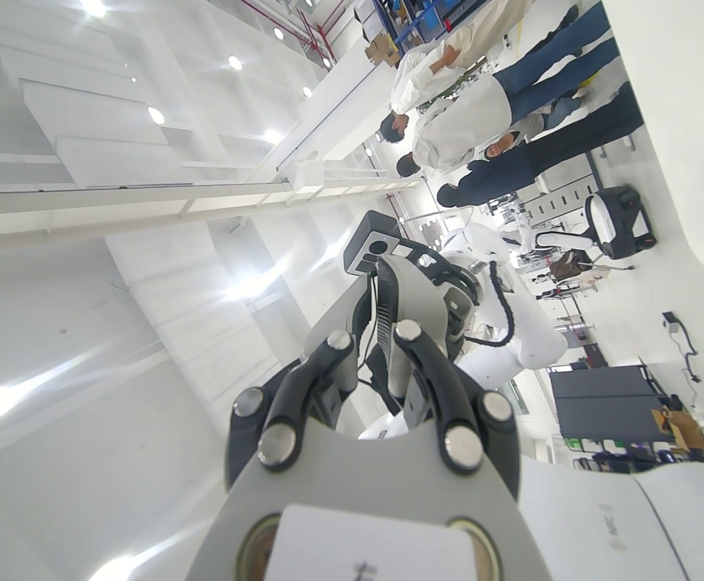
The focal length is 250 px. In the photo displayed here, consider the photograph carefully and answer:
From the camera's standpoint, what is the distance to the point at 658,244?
223.4 centimetres

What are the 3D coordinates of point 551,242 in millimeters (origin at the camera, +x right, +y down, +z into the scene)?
(2046, -337, 2800)

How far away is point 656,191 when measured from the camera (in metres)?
1.934

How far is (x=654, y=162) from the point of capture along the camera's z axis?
181.4cm

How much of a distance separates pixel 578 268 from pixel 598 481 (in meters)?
4.297

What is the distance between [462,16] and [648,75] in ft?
16.085

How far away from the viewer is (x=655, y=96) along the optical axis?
38.6 centimetres

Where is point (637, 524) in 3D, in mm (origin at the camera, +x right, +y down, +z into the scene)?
(270, 257, 245)

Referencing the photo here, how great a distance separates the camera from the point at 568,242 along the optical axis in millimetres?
2796

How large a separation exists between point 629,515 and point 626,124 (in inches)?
92.26

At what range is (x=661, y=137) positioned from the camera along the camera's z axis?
41.0 cm

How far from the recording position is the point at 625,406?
4.171 metres

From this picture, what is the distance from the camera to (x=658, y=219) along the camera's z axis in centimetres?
206.0

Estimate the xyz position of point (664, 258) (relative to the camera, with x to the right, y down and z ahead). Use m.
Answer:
(2.646, -0.122, 2.228)

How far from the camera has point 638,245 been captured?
2311 mm
